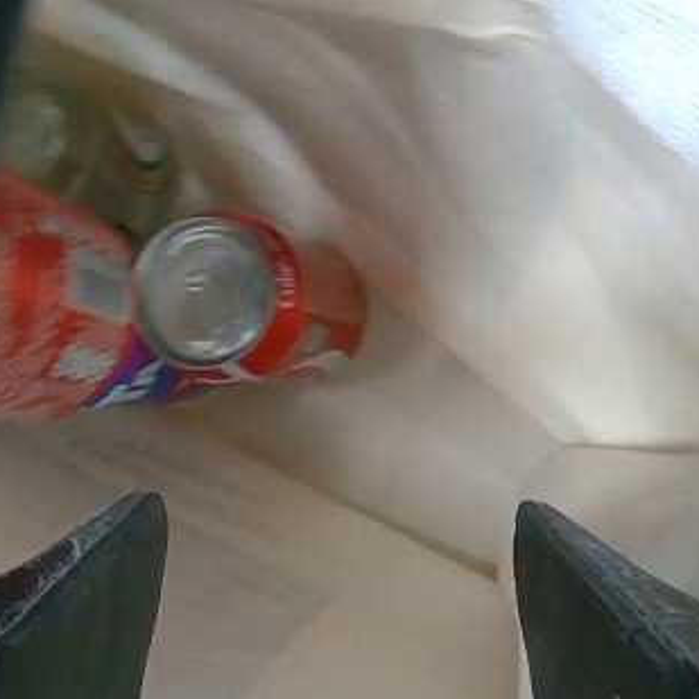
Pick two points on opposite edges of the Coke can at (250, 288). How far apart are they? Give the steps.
Actual size ≈ 5.8 cm
Endpoints: (247, 216), (255, 379)
Apparent size = √((255 − 247)² + (379 − 216)²) = 163 px
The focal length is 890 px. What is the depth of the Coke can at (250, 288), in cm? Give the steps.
Depth = focal length × actual size / apparent size = 890 × 5.8 / 163 = 31.7 cm
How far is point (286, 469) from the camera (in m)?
0.422
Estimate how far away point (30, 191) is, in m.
0.221
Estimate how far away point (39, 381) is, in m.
0.224
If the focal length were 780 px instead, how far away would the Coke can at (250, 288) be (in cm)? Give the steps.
Depth = focal length × actual size / apparent size = 780 × 5.8 / 163 = 27.8 cm
